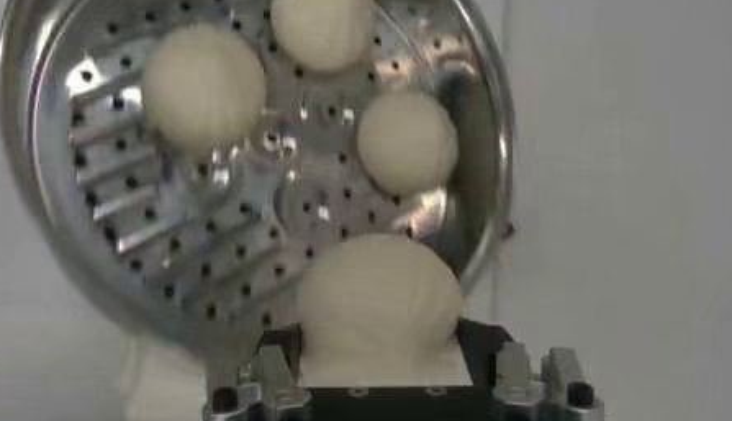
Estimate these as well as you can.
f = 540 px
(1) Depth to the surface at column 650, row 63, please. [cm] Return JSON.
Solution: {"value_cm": 50.3}
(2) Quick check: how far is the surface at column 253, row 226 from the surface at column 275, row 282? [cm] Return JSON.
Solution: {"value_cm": 3.9}
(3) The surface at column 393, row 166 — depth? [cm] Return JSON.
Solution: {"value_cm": 36.6}
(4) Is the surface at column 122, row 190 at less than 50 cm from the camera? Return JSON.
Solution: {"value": true}
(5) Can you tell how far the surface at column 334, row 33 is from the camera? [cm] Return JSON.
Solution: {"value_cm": 35.7}
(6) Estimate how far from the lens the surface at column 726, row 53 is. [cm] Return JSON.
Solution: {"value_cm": 45.8}
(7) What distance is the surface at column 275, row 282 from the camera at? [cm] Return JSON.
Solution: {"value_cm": 34.9}
